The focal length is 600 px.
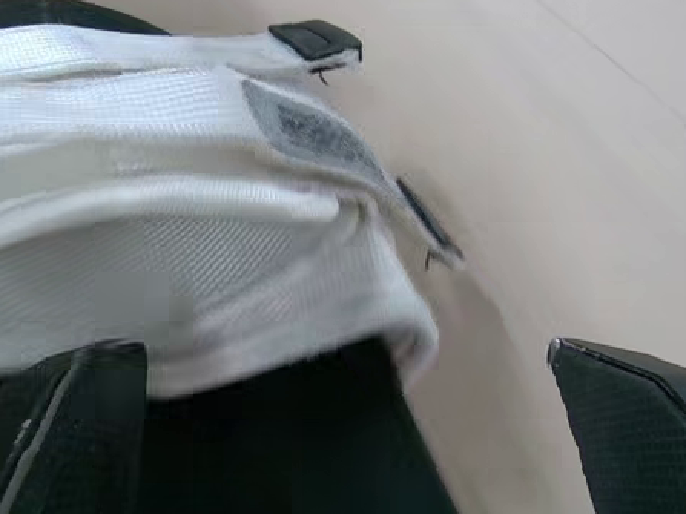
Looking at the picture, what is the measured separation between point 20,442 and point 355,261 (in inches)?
2.76

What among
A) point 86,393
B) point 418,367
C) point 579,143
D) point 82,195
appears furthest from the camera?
point 579,143

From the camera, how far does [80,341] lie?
0.329 ft

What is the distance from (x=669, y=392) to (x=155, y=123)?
83 millimetres

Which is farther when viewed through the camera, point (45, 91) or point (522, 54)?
point (522, 54)

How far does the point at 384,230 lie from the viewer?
0.403 ft

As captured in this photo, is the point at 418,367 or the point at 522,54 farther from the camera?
the point at 522,54

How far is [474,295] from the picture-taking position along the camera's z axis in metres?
0.177

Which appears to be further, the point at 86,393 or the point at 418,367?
the point at 418,367

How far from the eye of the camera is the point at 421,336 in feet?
0.404

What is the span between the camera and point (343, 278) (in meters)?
0.116

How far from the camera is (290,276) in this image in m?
0.111

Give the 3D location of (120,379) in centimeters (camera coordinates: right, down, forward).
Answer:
(-3.2, 1.7, 8.3)

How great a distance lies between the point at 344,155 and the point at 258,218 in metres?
0.024

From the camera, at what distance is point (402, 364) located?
12.9 centimetres

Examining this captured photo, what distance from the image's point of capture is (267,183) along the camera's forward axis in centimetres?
10.6

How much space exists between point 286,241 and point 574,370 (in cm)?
5.2

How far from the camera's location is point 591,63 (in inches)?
10.81

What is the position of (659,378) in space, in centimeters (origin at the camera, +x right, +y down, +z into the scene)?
(4.0, 1.5, 7.8)

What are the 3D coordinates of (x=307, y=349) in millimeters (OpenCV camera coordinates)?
(-7, 17, 113)

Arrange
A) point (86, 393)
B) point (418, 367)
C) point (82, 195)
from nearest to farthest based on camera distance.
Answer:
point (86, 393) → point (82, 195) → point (418, 367)
